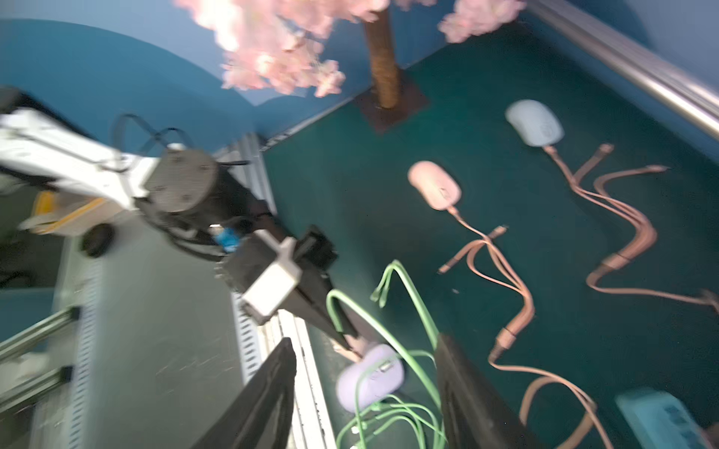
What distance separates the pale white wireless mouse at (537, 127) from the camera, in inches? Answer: 18.5 inches
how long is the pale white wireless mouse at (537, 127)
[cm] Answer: 10.5 centimeters
